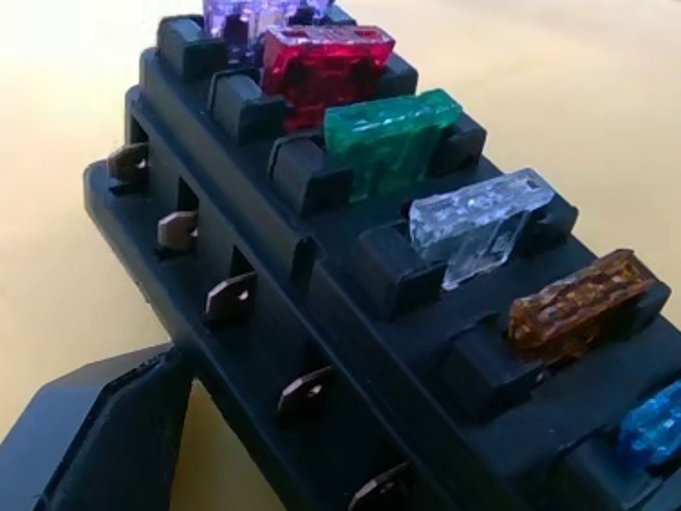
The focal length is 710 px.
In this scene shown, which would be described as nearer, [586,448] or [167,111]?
[586,448]

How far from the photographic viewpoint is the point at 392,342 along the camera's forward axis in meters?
0.075

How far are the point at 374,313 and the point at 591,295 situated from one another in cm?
2.4

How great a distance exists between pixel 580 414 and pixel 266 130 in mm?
53

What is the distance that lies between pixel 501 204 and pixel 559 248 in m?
0.014

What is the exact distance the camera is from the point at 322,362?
0.272 ft

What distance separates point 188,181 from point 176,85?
0.014 meters

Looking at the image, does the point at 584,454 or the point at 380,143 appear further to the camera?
the point at 380,143

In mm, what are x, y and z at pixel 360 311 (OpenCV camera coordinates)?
(2, 6, 77)

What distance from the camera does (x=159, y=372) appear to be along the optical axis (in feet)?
0.301

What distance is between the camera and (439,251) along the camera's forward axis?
0.079 meters

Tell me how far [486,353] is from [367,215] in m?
0.026

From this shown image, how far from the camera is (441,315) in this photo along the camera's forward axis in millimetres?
80

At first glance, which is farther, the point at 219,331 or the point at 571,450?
the point at 219,331

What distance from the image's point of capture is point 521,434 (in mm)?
69

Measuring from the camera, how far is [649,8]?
211mm

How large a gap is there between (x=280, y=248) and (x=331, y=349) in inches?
0.58

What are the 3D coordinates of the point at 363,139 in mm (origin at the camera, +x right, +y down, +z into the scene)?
(3, -14, 88)

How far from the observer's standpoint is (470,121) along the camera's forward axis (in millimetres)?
99

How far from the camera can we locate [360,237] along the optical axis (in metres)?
0.080

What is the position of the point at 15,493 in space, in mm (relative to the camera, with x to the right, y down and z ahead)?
(-28, 21, 61)
